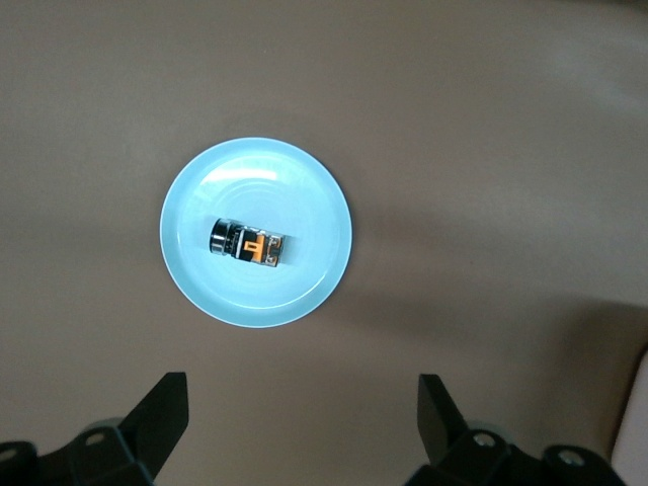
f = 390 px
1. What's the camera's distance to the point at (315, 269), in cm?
about 40.0 centimeters
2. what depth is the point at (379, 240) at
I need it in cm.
about 40.3 centimeters
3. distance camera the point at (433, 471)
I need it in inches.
about 3.4 inches
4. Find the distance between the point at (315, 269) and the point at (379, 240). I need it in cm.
about 7.2 centimeters
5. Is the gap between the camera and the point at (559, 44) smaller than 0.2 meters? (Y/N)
N
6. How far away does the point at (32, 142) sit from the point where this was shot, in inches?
about 14.9 inches
